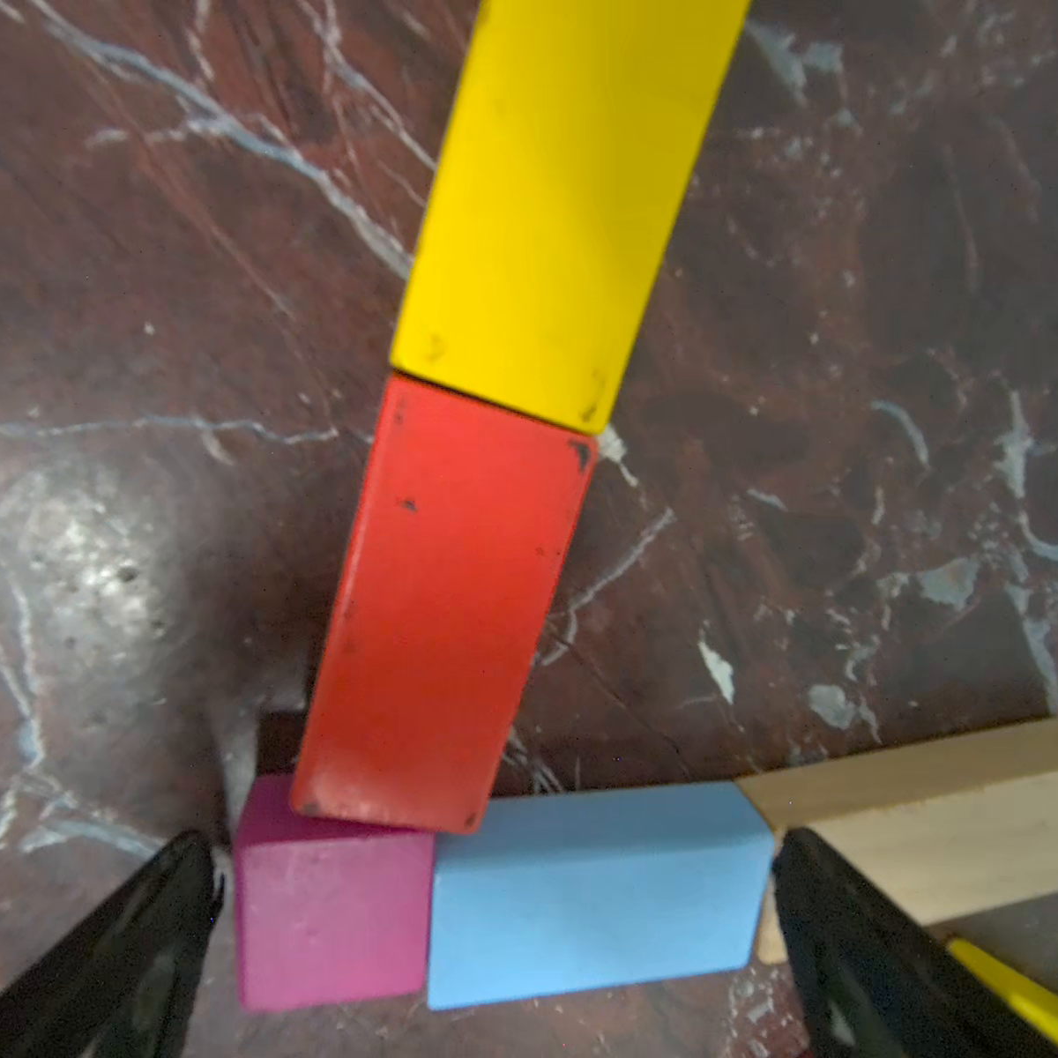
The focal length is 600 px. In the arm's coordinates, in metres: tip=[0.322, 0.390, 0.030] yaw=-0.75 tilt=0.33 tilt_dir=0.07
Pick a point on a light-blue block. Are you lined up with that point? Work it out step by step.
Light-blue block: at (595, 897)
Where the gripper would land: (495, 857)
Gap right in the image ≈ 0.017 m
Gap up in the image ≈ -0.010 m
Image right, in the arm's axes = (cos(yaw), sin(yaw)) = (cos(-0.75), sin(-0.75)) = (0.732, -0.682)
Image up, in the arm's axes = (-sin(yaw), cos(yaw)) = (0.682, 0.732)
Move = gap right × image right + gap up × image up = 0.017 × (0.732, -0.682) + (-0.010) × (0.682, 0.732) = (0.006, -0.019) m
Goal = tip + move = (0.322, 0.390) + (0.006, -0.019) = (0.328, 0.371) m
Distance to move = √(0.006² + (-0.019)²) = 0.01992 m
Lined up (within 0.02 m)? 0.01992 < 0.02, so yes
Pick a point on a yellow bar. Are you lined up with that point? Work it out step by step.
Yellow bar: at (557, 201)
Where the gripper would land: (495, 857)
Gap right in the image ≈ 0.005 m
Gap up in the image ≈ 0.090 m
Image right, in the arm's axes = (cos(yaw), sin(yaw)) = (cos(-0.75), sin(-0.75)) = (0.732, -0.682)
Image up, in the arm's axes = (-sin(yaw), cos(yaw)) = (0.682, 0.732)
Move = gap right × image right + gap up × image up = 0.005 × (0.732, -0.682) + 0.090 × (0.682, 0.732) = (0.065, 0.062) m
Goal = tip + move = (0.322, 0.390) + (0.065, 0.062) = (0.387, 0.452) m
Distance to move = √(0.065² + 0.062²) = 0.090 m
Lined up (within 0.02 m)? 0.090 ≥ 0.02, so no
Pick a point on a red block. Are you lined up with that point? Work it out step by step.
Red block: at (447, 605)
Where the gripper would land: (495, 857)
Gap right in the image ≈ -0.008 m
Gap up in the image ≈ 0.042 m
Image right, in the arm's axes = (cos(yaw), sin(yaw)) = (cos(-0.75), sin(-0.75)) = (0.732, -0.682)
Image up, in the arm's axes = (-sin(yaw), cos(yaw)) = (0.682, 0.732)
Move = gap right × image right + gap up × image up = -0.008 × (0.732, -0.682) + 0.042 × (0.682, 0.732) = (0.023, 0.036) m
Goal = tip + move = (0.322, 0.390) + (0.023, 0.036) = (0.345, 0.426) m
Distance to move = √(0.023² + 0.036²) = 0.043 m
Lined up (within 0.02 m)? 0.043 ≥ 0.02, so no
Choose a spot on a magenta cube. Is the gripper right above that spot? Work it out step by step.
Magenta cube: at (328, 906)
Where the gripper would land: (495, 857)
Gap right in the image ≈ -0.026 m
Gap up in the image ≈ -0.004 m
Image right, in the arm's axes = (cos(yaw), sin(yaw)) = (cos(-0.75), sin(-0.75)) = (0.732, -0.682)
Image up, in the arm's axes = (-sin(yaw), cos(yaw)) = (0.682, 0.732)
Move = gap right × image right + gap up × image up = -0.026 × (0.732, -0.682) + (-0.004) × (0.682, 0.732) = (-0.022, 0.015) m
Goal = tip + move = (0.322, 0.390) + (-0.022, 0.015) = (0.300, 0.405) m
Distance to move = √((-0.022)² + 0.015²) = 0.027 m
Lined up (within 0.02 m)? 0.027 ≥ 0.02, so no
